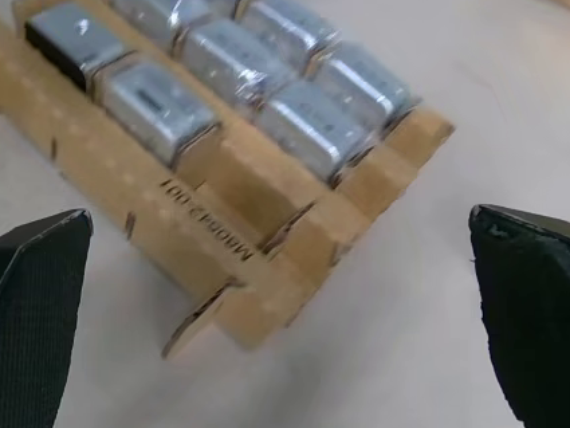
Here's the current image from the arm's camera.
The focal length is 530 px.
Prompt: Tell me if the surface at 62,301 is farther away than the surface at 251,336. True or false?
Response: False

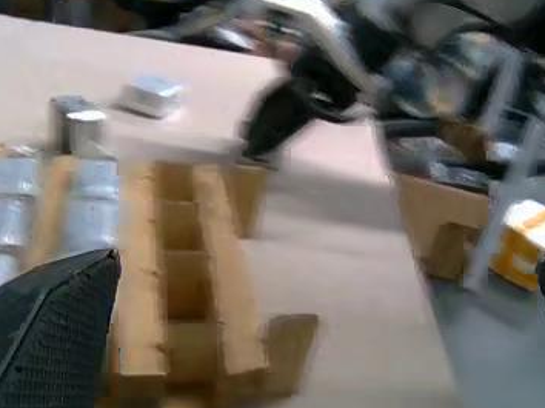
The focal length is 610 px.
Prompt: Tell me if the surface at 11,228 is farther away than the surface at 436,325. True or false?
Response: False

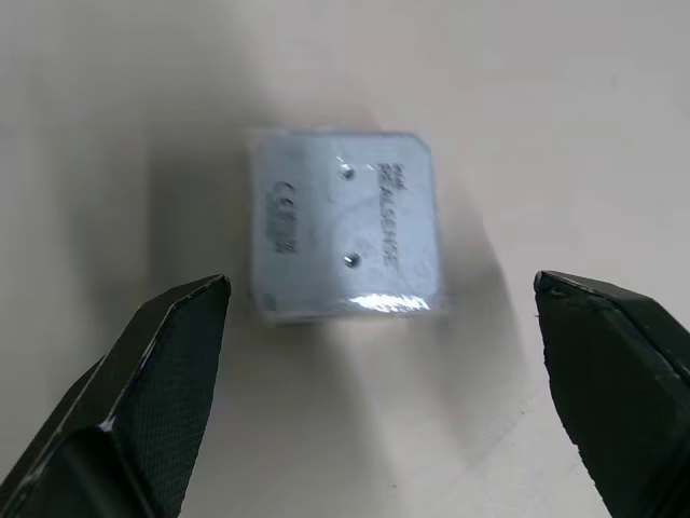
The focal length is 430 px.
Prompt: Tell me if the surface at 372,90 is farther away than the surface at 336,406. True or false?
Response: True

